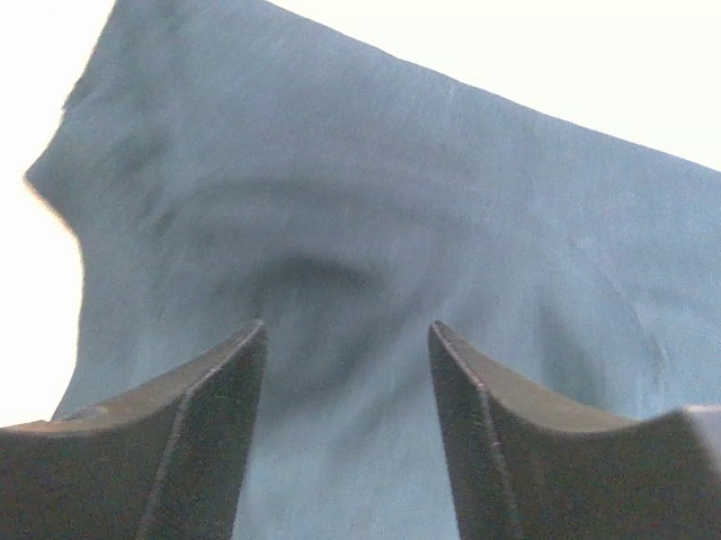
| estimated 3D distance, point x=503, y=449 to point x=608, y=196 | 14.5 centimetres |
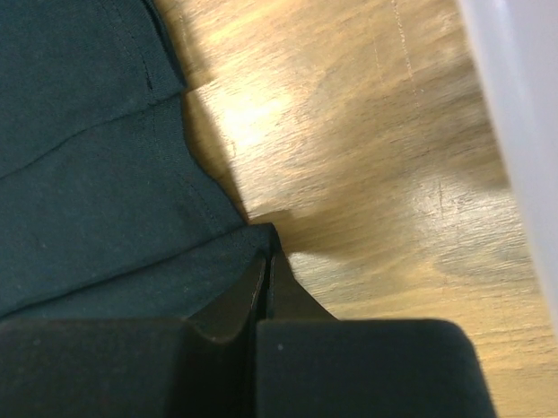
| estimated 3D distance, point x=290, y=207 to point x=43, y=338 | 11.9 centimetres |
